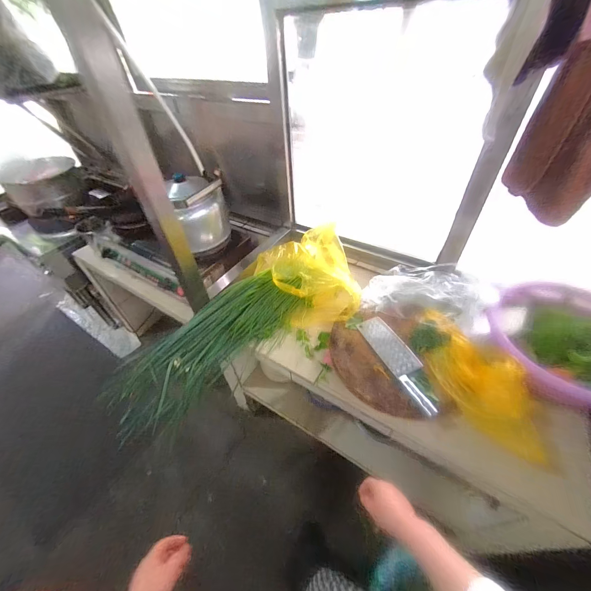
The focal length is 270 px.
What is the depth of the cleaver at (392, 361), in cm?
72.8
